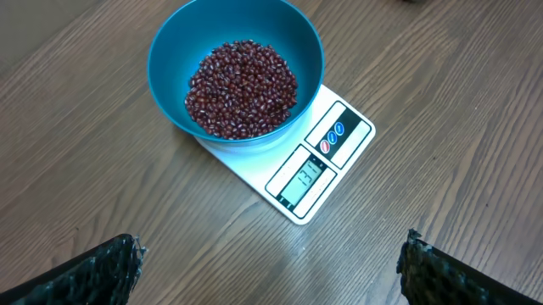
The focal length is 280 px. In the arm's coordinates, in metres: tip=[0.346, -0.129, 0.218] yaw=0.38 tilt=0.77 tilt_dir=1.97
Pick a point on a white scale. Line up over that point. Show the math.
White scale: pixel (293, 164)
Spot straight below the gripper: (275, 245)
Offset right in the image ≈ 0.020 m
Offset up in the image ≈ 0.087 m
Image right, in the arm's axes = (cos(yaw), sin(yaw)) = (cos(0.38), sin(0.38)) = (0.929, 0.371)
Image up, in the arm's axes = (-sin(yaw), cos(yaw)) = (-0.371, 0.929)
Move = offset right * image right + offset up * image up = 0.020 * (0.929, 0.371) + 0.087 * (-0.371, 0.929) = (-0.014, 0.088) m
Target = tip + move = (0.346, -0.129) + (-0.014, 0.088) = (0.332, -0.041) m
Length of the move = sqrt((-0.014)^2 + 0.088^2) = 0.089 m
Lined up to begin with (within 0.02 m)? 0.089 >= 0.02, so no
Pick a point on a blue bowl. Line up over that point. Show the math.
Blue bowl: pixel (209, 22)
Spot straight below the gripper: (275, 245)
Offset right in the image ≈ -0.073 m
Offset up in the image ≈ 0.233 m
Image right, in the arm's axes = (cos(yaw), sin(yaw)) = (cos(0.38), sin(0.38)) = (0.929, 0.371)
Image up, in the arm's axes = (-sin(yaw), cos(yaw)) = (-0.371, 0.929)
Move = offset right * image right + offset up * image up = -0.073 * (0.929, 0.371) + 0.233 * (-0.371, 0.929) = (-0.154, 0.189) m
Target = tip + move = (0.346, -0.129) + (-0.154, 0.189) = (0.192, 0.060) m
Length of the move = sqrt((-0.154)^2 + 0.189^2) = 0.244 m
Lined up to begin with (within 0.02 m)? 0.244 >= 0.02, so no
